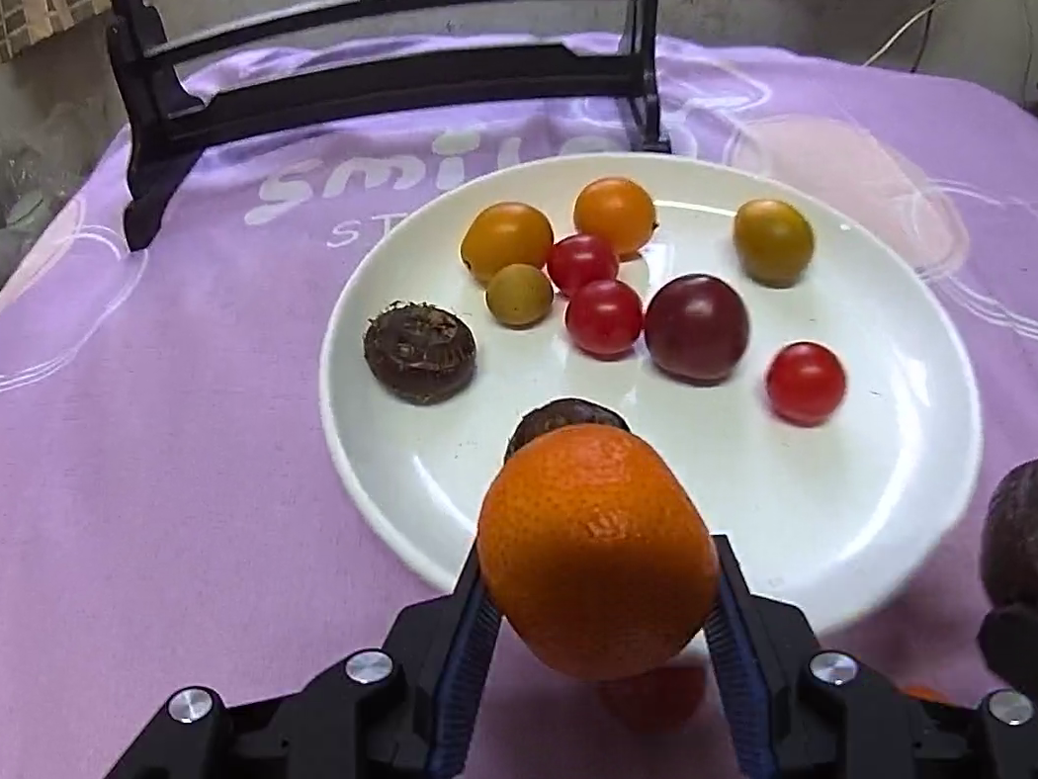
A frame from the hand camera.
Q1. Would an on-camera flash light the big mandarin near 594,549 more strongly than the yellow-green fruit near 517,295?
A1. yes

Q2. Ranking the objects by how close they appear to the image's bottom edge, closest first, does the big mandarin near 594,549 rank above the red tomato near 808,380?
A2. yes

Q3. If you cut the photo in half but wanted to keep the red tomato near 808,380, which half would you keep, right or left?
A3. right

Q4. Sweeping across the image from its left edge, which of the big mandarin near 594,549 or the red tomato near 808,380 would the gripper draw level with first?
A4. the big mandarin

